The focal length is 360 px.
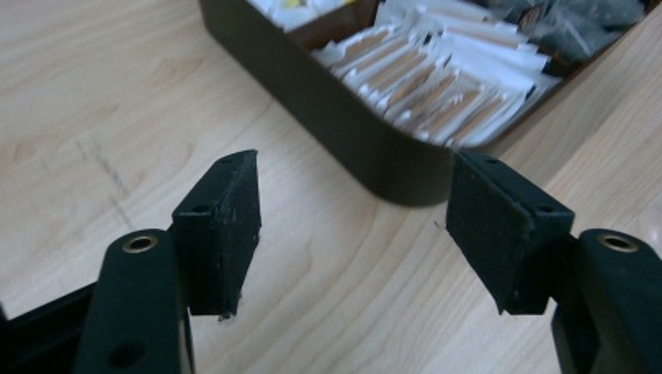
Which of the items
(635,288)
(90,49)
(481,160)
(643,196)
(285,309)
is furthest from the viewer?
(90,49)

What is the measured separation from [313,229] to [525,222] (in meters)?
0.136

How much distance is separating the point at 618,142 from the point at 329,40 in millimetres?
216

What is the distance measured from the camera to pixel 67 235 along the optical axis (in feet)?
0.613

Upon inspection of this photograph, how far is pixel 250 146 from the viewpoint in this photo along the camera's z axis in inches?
8.83

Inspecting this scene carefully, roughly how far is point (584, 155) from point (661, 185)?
5.1cm

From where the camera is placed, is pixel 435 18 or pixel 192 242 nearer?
pixel 192 242

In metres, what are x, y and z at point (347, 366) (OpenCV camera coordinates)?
(0.008, 0.085, 0.168)

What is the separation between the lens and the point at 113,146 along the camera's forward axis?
216mm

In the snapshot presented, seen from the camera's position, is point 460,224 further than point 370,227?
No

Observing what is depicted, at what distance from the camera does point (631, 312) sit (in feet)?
0.177

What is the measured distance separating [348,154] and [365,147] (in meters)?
0.021

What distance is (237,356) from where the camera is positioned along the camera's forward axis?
16.6 cm

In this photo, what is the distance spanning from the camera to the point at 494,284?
3.37 inches

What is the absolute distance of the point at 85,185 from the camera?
7.94 inches

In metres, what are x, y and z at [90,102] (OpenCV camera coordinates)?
(-0.158, -0.056, 0.231)

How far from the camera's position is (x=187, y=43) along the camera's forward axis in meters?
0.264

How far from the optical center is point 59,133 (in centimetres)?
21.8

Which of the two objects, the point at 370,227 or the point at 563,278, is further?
the point at 370,227

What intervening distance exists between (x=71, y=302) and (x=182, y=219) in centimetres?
2.4

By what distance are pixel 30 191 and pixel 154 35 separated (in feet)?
0.463

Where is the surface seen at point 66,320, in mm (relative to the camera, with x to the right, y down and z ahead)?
(-49, 25, 66)

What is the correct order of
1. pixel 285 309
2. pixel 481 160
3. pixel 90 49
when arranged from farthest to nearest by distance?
pixel 90 49, pixel 285 309, pixel 481 160
